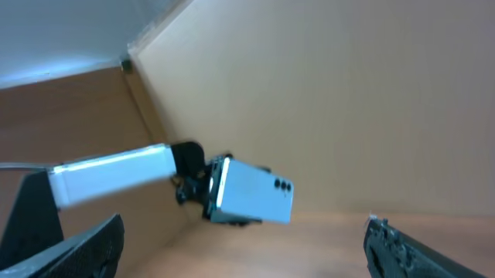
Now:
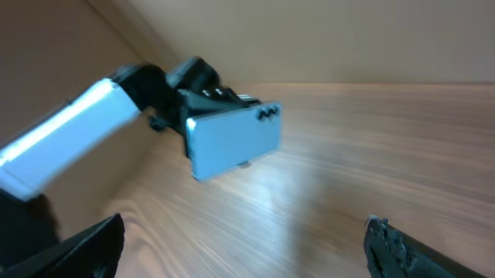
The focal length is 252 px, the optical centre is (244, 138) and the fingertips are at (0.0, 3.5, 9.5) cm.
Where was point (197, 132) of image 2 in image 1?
[230, 167]
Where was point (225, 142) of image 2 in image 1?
[246, 188]
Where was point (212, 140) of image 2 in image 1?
[239, 181]
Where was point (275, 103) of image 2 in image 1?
[289, 181]
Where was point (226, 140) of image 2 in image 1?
[247, 186]
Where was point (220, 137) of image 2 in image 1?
[243, 182]
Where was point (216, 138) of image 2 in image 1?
[241, 181]
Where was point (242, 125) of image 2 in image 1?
[262, 183]
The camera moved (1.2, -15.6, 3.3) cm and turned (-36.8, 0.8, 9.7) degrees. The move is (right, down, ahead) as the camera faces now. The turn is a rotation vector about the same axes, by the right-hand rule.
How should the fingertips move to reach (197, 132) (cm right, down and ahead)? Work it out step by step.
Same point in image 1: (230, 167)
Lens distortion: small
With the camera's turn undone = (230, 167) rotated by (36.8, -0.8, -9.7) degrees = (214, -5)
Parallax in y = -5 - 132 = -137 px
Pixels from centre = -5 - 138 = -143 px
Depth = (focal length * move down - pixels from centre * move ahead) / parallax = (252 * (-15.6) - (-143) * 3.3) / (-137) = (-3931.2 - (-471.9)) / (-137) = -3459.3 / (-137) = 25.3 cm
Right of the camera = (x - centre x) * depth / focal length = (197 - 244) * 25.3 / 252 = -4.7 cm
Down from the camera = (y - centre y) * depth / focal length = (132 - 138) * 25.3 / 252 = -0.6 cm
Offset = (right, down, depth) - fingertips = (-4.7, -0.6, 25.3) - (0.0, 3.5, 9.5) = (-4.7, -4.1, 15.8) cm
Between the fingers? no
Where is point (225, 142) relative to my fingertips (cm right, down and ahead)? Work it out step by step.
Same point in image 1: (246, 188)
Lens distortion: small
With the camera's turn undone = (246, 188) rotated by (36.8, -0.8, -9.7) degrees = (237, 17)
Parallax in y = 17 - 142 = -125 px
Pixels from centre = 17 - 138 = -121 px
Depth = (focal length * move down - pixels from centre * move ahead) / parallax = (252 * (-15.6) - (-121) * 3.3) / (-125) = (-3931.2 - (-399.3)) / (-125) = -3531.9 / (-125) = 28.3 cm
Right of the camera = (x - centre x) * depth / focal length = (225 - 244) * 28.3 / 252 = -2.1 cm
Down from the camera = (y - centre y) * depth / focal length = (142 - 138) * 28.3 / 252 = 0.4 cm
Offset = (right, down, depth) - fingertips = (-2.1, 0.4, 28.3) - (0.0, 3.5, 9.5) = (-2.1, -3.1, 18.8) cm
Between the fingers? no
